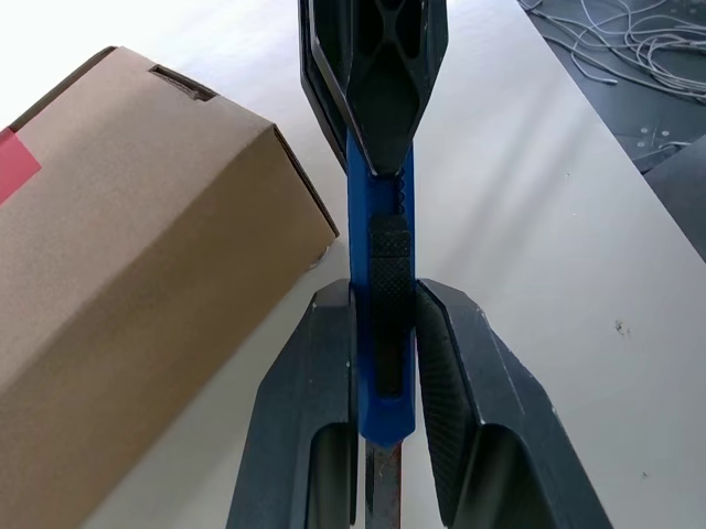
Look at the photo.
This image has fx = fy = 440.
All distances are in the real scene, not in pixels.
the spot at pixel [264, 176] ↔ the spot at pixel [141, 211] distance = 3 cm
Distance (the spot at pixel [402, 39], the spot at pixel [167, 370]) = 11 cm
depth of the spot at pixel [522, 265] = 15 cm
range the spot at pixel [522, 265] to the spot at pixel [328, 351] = 11 cm
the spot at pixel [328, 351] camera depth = 7 cm
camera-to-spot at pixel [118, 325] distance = 11 cm
